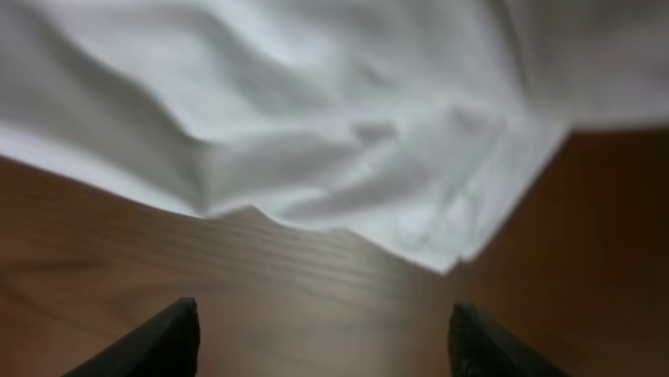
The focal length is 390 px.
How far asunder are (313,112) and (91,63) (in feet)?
0.362

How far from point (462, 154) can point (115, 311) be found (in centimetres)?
25.2

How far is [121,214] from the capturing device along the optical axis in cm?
22.3

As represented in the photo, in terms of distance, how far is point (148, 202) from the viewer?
0.216 m

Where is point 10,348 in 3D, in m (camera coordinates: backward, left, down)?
(-0.311, 0.269, 0.133)

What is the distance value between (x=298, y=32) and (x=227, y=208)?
0.100m

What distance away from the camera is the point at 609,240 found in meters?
0.183

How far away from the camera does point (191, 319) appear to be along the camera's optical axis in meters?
0.090

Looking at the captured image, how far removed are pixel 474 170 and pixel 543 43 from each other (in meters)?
0.057

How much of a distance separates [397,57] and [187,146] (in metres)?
0.111

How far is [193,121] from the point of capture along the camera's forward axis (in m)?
0.187

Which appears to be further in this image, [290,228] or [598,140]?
[290,228]

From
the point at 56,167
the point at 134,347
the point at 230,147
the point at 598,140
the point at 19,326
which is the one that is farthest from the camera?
the point at 19,326

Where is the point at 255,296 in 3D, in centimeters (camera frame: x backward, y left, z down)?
(-23.7, 4.9, 6.6)

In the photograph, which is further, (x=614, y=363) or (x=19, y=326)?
(x=19, y=326)

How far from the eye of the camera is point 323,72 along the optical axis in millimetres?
167

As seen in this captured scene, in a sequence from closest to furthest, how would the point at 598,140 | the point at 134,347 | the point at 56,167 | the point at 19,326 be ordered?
the point at 134,347 → the point at 598,140 → the point at 56,167 → the point at 19,326

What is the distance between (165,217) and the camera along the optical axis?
0.219 metres

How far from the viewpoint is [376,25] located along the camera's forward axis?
155mm

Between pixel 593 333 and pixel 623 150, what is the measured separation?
0.106 metres

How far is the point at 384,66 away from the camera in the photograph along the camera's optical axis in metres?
0.162

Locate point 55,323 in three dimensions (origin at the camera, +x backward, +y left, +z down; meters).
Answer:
(-0.285, 0.211, 0.103)
